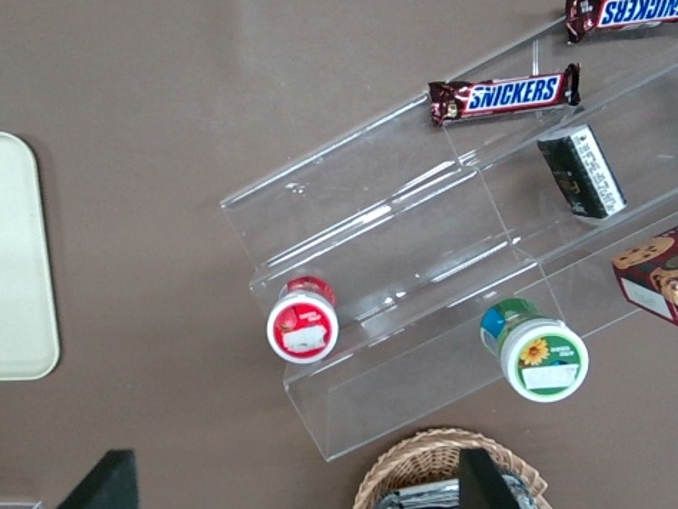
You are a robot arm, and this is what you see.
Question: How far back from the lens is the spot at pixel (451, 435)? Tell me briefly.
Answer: I'd estimate 0.598 m.

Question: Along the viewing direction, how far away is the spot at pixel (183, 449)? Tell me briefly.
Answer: About 0.615 m from the camera.

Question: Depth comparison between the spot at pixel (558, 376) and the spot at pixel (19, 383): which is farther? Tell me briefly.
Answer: The spot at pixel (19, 383), I'd say.

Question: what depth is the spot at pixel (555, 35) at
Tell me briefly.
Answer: Close to 0.541 m.

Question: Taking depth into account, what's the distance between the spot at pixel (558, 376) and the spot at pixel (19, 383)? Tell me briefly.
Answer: That's roughly 0.543 m.

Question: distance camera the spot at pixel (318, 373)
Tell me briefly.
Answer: The camera is 0.558 m from the spot at pixel (318, 373).

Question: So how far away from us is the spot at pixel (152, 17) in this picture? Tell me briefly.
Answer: The spot at pixel (152, 17) sits about 0.540 m away.

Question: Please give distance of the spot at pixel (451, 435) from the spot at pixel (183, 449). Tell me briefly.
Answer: Somewhere around 0.288 m.

